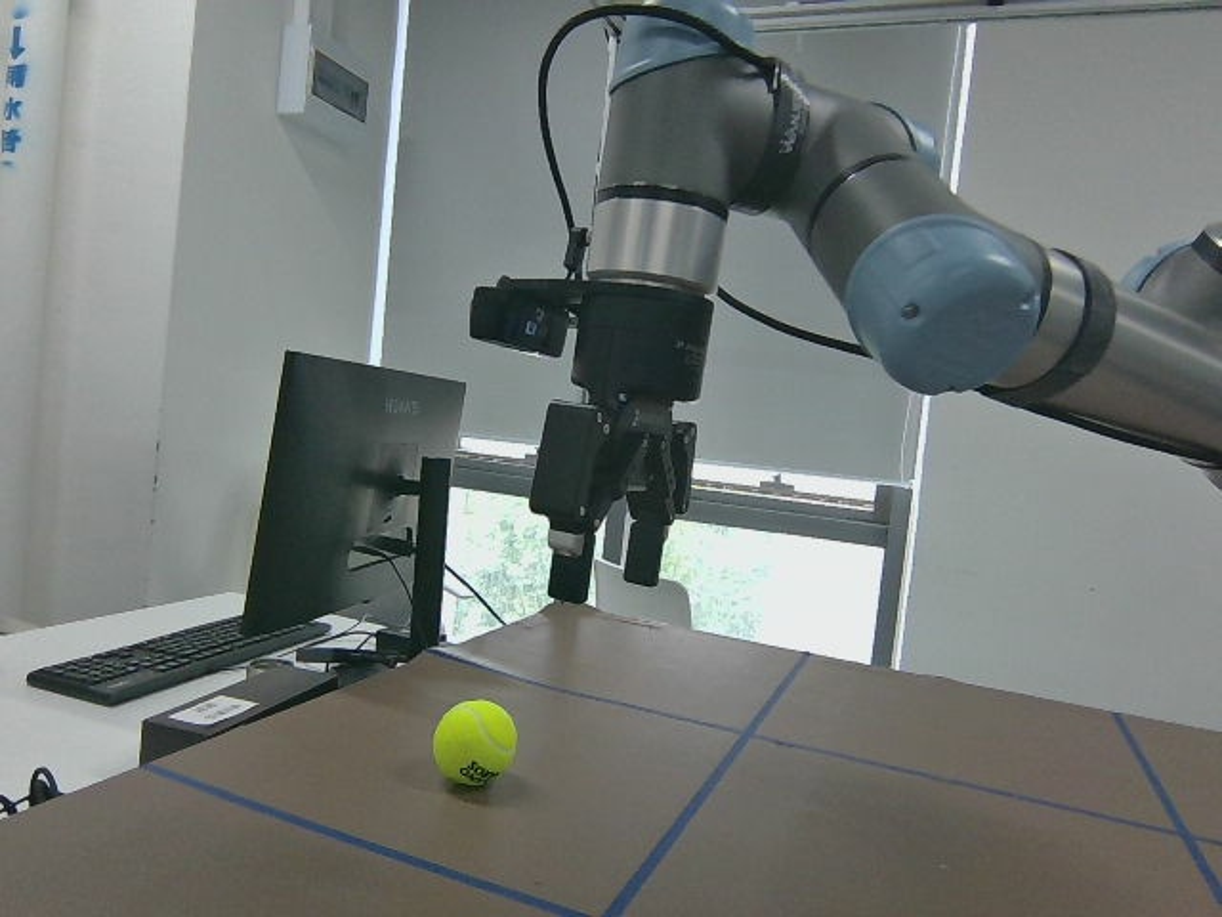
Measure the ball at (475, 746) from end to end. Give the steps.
True span ≈ 6.7 cm
Edges: (475, 700), (475, 786)
Span in the image = 786 - 700 = 86 px
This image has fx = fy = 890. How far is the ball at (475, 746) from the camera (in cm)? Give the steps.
Depth = focal length · true span / span in the image = 890 · 6.7 / 86 = 69.3 cm
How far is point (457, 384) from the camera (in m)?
1.407
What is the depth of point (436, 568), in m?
1.216
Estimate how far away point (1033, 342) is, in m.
0.442
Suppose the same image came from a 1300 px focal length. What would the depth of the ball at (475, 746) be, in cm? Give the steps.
Depth = focal length · true span / span in the image = 1300 · 6.7 / 86 = 101.3 cm
